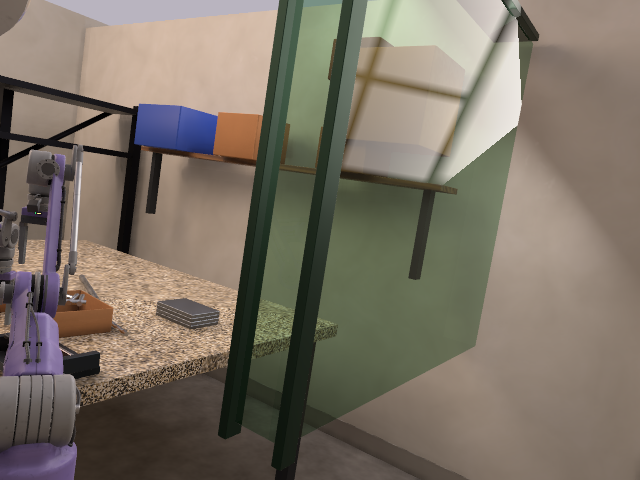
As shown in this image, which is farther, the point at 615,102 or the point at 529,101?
the point at 529,101

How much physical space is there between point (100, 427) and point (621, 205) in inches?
112.22

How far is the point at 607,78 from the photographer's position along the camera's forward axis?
7.439 ft

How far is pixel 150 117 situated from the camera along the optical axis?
3.410m

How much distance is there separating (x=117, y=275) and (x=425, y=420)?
183.8 cm

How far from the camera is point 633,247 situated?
220.7 cm

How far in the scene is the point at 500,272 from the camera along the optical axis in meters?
2.528

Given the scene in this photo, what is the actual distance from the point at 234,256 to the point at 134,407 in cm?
115.5

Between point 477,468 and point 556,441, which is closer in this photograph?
point 556,441

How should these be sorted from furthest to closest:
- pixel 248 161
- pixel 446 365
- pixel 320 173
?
1. pixel 248 161
2. pixel 446 365
3. pixel 320 173

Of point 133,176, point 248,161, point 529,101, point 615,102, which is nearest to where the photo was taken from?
point 615,102

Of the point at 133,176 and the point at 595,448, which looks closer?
the point at 595,448

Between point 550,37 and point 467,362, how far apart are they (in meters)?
1.644

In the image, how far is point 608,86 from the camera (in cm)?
226.5

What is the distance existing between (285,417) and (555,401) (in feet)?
5.551

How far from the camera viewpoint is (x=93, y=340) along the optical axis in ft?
5.628

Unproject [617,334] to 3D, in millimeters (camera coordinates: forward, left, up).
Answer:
(2239, -1316, -418)

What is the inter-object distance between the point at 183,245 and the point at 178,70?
135.8 cm

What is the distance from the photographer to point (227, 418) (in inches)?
52.63

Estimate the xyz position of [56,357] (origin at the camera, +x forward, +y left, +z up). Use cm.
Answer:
(89.2, 46.5, -20.7)

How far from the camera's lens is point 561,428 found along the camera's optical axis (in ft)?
7.761

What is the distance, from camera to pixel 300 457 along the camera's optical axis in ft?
9.160

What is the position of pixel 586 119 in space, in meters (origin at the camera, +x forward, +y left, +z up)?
(2.314, -1.219, 0.551)
